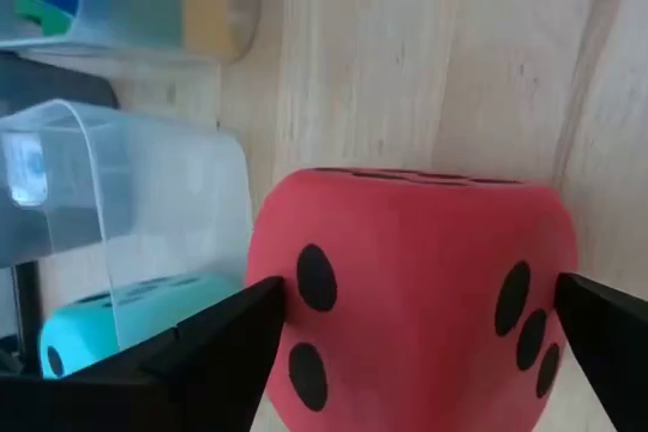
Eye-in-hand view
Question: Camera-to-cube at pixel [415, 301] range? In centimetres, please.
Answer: That's 8.0 centimeters.

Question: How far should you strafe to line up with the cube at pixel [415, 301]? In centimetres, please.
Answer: 0.3 centimeters to the left.

